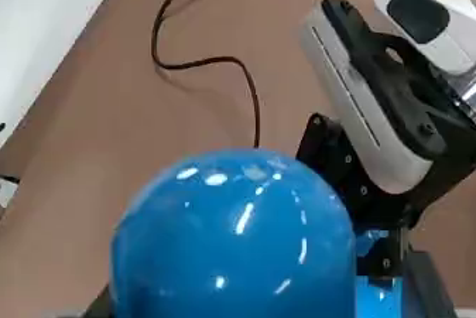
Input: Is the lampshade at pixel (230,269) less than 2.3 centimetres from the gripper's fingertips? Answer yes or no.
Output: No
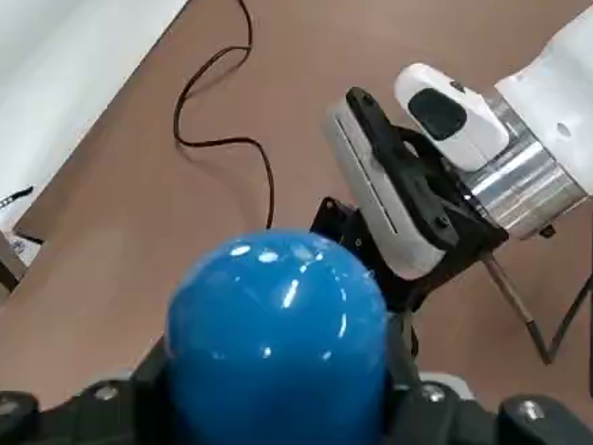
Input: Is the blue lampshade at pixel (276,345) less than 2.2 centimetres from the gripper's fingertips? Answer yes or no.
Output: No
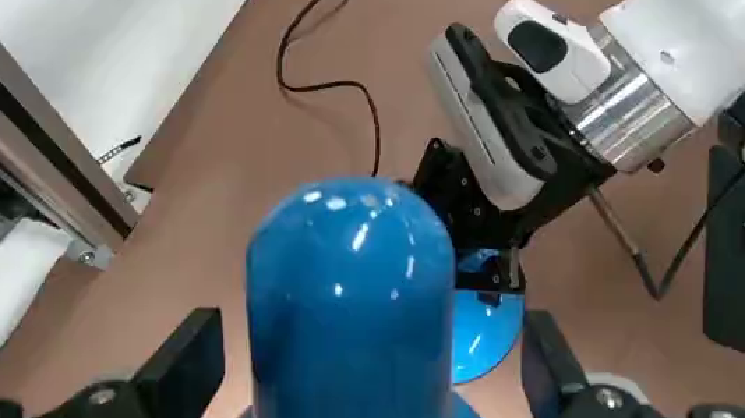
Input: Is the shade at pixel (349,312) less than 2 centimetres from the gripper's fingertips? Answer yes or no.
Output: No
